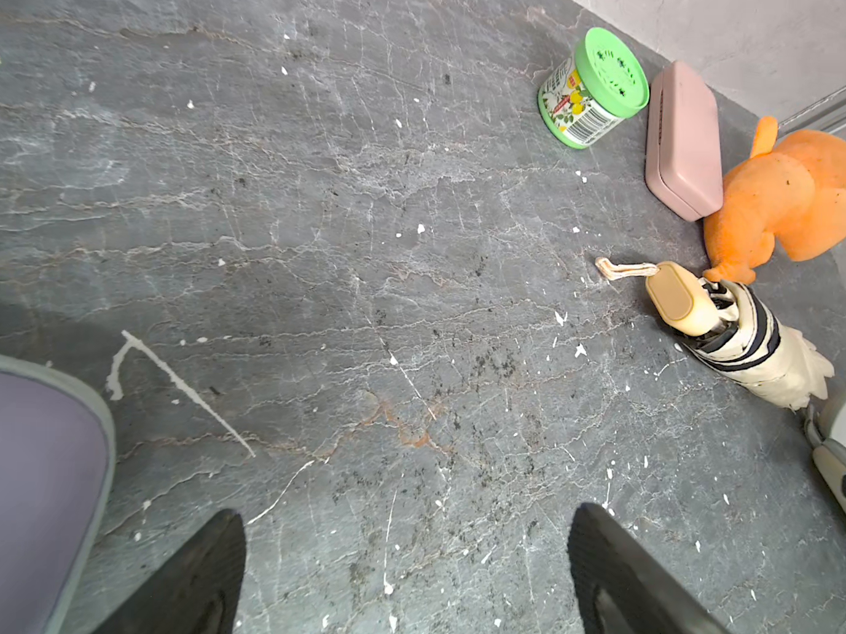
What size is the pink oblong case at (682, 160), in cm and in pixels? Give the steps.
Actual span ≈ 15.9 cm
Edges: (676, 61), (686, 220)
Span in pixels = √((686 - 676)² + (220 - 61)²) = 159 px
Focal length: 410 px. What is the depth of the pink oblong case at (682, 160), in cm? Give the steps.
Distance from the camera = focal length × actual span / span in pixels = 410 × 15.9 / 159 = 41.0 cm
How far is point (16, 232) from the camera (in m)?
0.16
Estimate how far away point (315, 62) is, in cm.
24.9
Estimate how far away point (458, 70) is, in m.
0.31
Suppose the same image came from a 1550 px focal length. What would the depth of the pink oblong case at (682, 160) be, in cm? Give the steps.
Distance from the camera = focal length × actual span / span in pixels = 1550 × 15.9 / 159 = 155.0 cm
